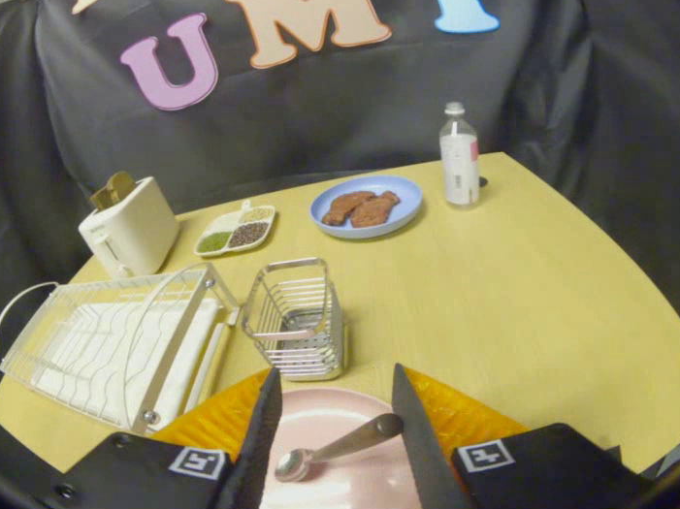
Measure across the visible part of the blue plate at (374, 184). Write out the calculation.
True size: about 21.0 cm
Edge pixels: (310, 214), (421, 200)
Apparent size = sqrt((421 - 310)^2 + (214 - 200)^2) = 112 px
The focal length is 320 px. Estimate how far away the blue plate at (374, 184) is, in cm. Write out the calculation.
Depth = focal length * true size / apparent size = 320 * 21.0 / 112 = 60.0 cm
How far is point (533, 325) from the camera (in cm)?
29.7
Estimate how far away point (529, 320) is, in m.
0.304
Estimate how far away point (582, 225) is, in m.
0.396
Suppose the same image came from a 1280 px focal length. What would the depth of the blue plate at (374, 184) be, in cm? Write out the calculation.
Depth = focal length * true size / apparent size = 1280 * 21.0 / 112 = 240.0 cm
